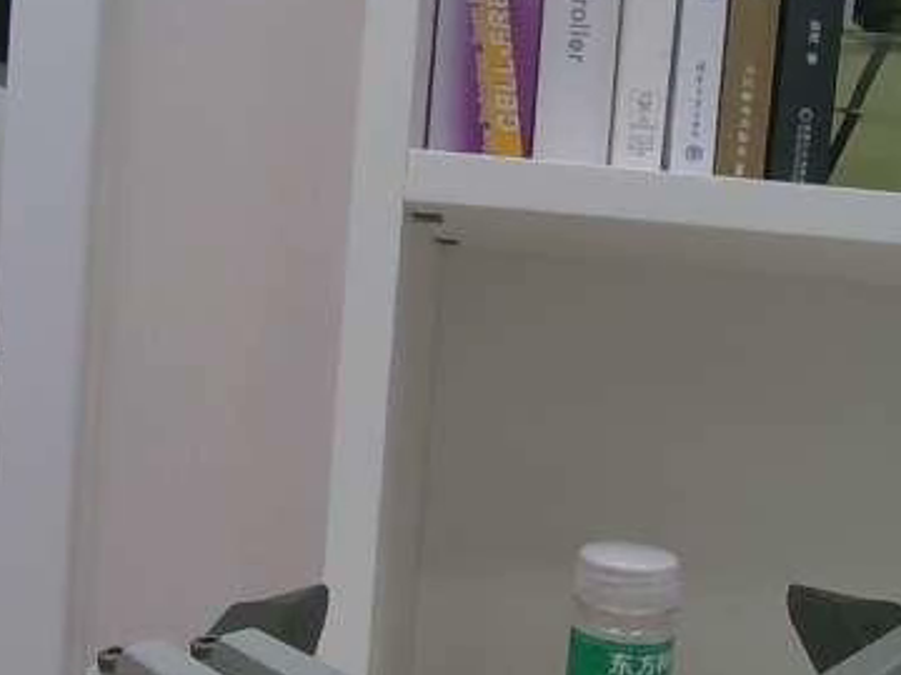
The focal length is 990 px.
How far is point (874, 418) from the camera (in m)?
0.58
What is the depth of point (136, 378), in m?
0.59
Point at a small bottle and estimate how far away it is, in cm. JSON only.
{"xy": [631, 583], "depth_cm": 36.7}
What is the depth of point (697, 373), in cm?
58.0
